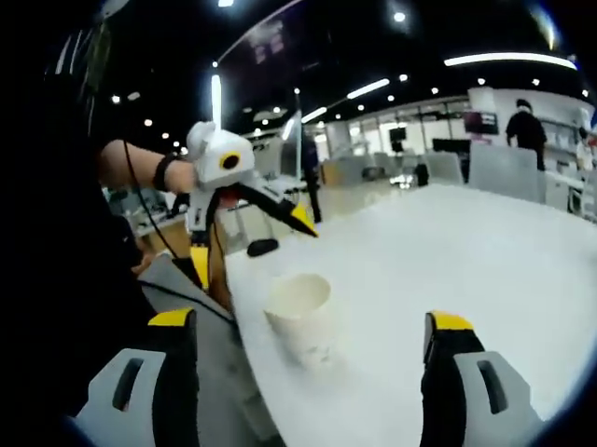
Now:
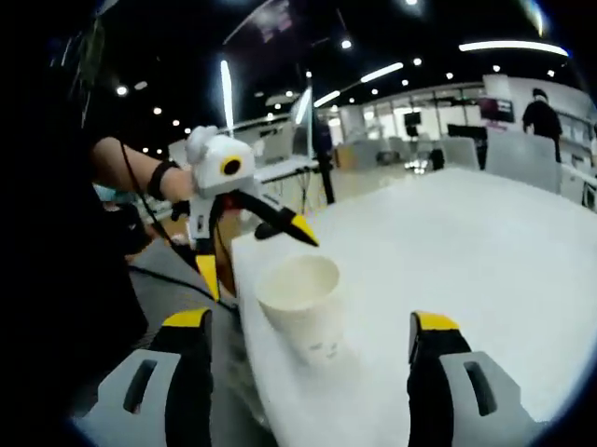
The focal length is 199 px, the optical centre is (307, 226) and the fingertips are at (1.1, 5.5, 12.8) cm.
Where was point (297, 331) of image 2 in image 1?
[294, 337]
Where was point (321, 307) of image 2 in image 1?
[318, 316]
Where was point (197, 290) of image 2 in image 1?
[195, 301]
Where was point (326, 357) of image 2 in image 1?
[321, 361]
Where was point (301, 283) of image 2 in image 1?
[299, 297]
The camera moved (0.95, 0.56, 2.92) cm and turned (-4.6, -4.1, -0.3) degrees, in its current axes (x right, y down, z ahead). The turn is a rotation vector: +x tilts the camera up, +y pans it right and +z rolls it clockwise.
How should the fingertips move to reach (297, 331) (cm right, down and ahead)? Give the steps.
Match in image 1: (294, 337)
Lens distortion: too large to triangulate
Estimated depth ≈ 14.0 cm
Right of the camera ≈ -0.9 cm
Down from the camera ≈ 8.2 cm
From the fingertips = (right, down, depth) - fingertips = (-0.9, 8.2, 14.0) - (1.1, 5.5, 12.8) = (-2.0, 2.7, 1.2) cm
Would closing now pinch that exact spot? no
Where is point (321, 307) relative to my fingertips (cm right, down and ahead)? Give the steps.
Match in image 1: (318, 316)
Lens distortion: too large to triangulate
Estimated depth ≈ 13.4 cm
Right of the camera ≈ 1.0 cm
Down from the camera ≈ 5.8 cm
From the fingertips = (right, down, depth) - fingertips = (1.0, 5.8, 13.4) - (1.1, 5.5, 12.8) = (-0.1, 0.3, 0.6) cm
Would closing now pinch that exact spot? maybe
